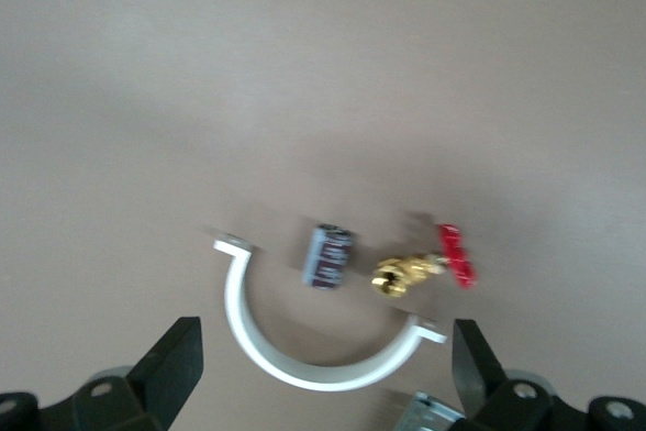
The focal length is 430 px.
forward fingertip travel left to the white half-round clamp = 18.7 cm
Own-frame vertical TCP shift toward the white half-round clamp = down
jaw tips to the red handle forward along the tool axis = 15.6 cm
the electrolytic capacitor depth along approach from the gripper tips = 17.1 cm
